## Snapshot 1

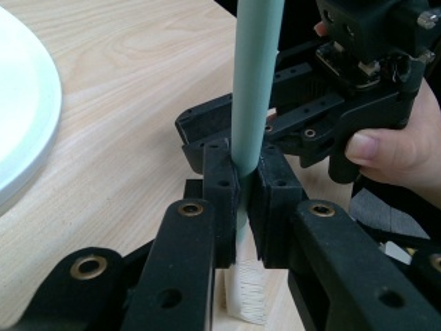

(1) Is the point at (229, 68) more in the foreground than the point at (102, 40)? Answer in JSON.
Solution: {"result": false}
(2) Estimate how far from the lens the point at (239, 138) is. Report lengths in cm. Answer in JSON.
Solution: {"result_cm": 8.8}
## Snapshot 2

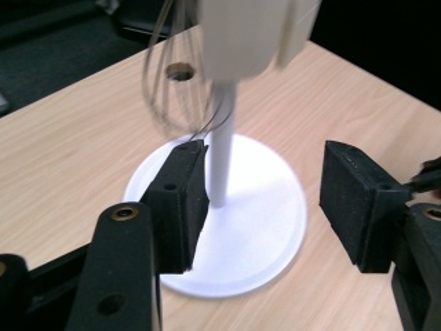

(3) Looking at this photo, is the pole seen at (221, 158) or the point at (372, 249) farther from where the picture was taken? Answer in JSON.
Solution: {"result": "pole seen at (221, 158)"}
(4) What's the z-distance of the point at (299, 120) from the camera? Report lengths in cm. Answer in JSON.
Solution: {"result_cm": 44.3}
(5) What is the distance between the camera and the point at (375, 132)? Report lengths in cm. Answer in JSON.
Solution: {"result_cm": 43.7}
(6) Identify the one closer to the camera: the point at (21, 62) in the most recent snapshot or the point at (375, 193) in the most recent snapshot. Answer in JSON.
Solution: {"result": "point at (375, 193) in the most recent snapshot"}
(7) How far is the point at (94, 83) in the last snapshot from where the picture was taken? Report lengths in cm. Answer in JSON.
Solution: {"result_cm": 47.0}
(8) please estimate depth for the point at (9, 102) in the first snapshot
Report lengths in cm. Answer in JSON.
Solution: {"result_cm": 17.5}
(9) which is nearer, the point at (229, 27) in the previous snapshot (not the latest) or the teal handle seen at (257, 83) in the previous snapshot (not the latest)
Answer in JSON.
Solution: {"result": "teal handle seen at (257, 83) in the previous snapshot (not the latest)"}
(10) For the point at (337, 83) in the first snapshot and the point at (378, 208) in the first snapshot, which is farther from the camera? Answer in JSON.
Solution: {"result": "point at (378, 208) in the first snapshot"}
